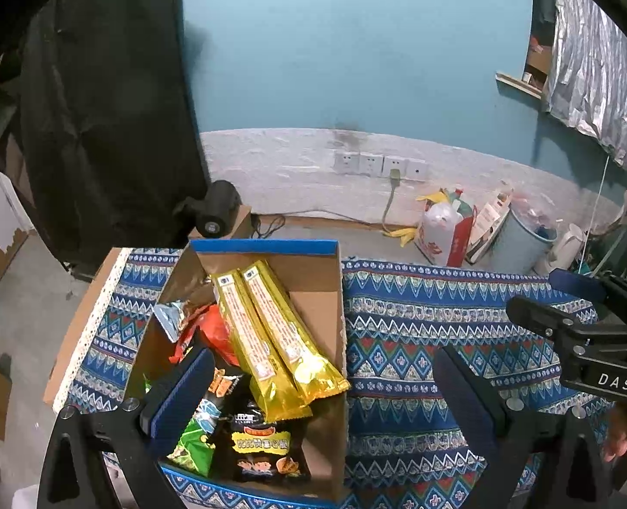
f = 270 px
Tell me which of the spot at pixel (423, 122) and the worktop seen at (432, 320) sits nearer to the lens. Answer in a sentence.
I'd say the worktop seen at (432, 320).
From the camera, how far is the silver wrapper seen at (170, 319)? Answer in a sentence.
The depth is 286 mm.
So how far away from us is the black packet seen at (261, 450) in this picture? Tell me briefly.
About 221 mm from the camera.
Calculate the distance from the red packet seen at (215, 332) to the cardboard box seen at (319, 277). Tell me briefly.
Just about 175 mm.
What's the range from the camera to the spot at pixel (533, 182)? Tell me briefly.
Depth: 783 mm.
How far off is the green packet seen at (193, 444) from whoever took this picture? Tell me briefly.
Looks like 199 mm.
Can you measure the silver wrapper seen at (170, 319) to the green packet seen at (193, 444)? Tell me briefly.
Straight line: 152 mm.
